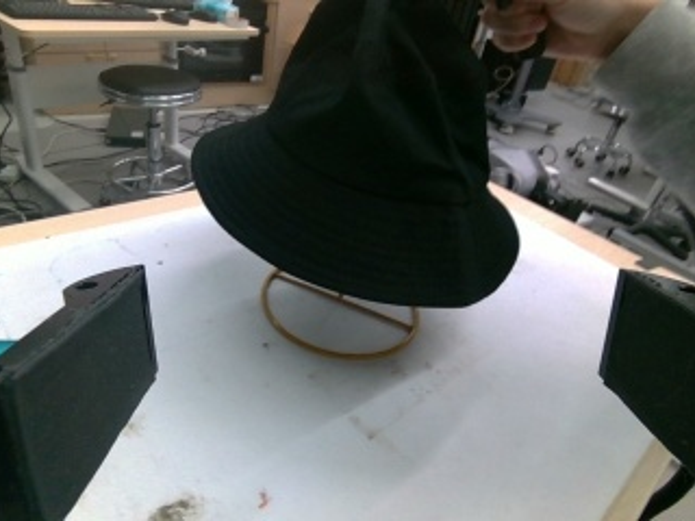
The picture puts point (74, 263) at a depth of forty-five centimetres.
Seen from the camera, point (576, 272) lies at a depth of sixty-two centimetres.
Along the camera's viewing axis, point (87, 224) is fifty-one centimetres out.
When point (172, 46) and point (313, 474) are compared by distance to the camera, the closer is point (313, 474).
